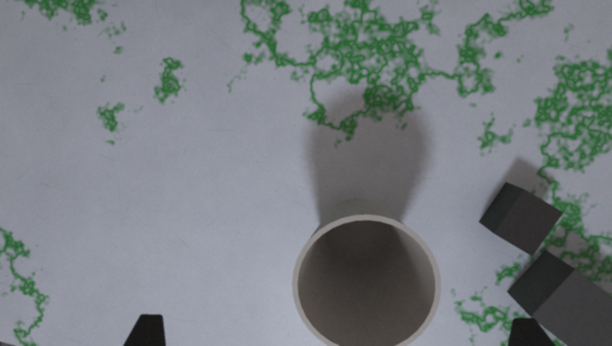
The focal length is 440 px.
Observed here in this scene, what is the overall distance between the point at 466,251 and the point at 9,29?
15.44 inches

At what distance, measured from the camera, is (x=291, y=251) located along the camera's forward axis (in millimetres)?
348

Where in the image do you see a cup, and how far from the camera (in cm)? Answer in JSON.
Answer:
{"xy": [365, 279], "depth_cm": 31.8}

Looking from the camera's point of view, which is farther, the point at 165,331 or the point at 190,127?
the point at 165,331

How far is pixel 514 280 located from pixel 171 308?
0.894 ft

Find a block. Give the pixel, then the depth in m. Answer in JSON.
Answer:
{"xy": [520, 218], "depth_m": 0.299}

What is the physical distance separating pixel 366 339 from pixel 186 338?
0.180 metres

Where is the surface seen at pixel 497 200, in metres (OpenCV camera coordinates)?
(0.141, 0.020, 0.324)

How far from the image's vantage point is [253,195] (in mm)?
344

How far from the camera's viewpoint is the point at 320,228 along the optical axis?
23.3 centimetres

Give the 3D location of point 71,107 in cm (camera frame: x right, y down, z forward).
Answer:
(-18.4, -5.1, 34.6)

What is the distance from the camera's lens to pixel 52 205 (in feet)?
1.173

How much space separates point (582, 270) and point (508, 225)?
87 mm

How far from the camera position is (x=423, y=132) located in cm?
32.9

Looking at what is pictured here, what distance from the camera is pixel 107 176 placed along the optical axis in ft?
1.152

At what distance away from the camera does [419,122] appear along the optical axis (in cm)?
32.8

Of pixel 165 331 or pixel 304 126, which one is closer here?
pixel 304 126

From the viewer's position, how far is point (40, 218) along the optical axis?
360 millimetres

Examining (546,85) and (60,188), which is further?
(60,188)
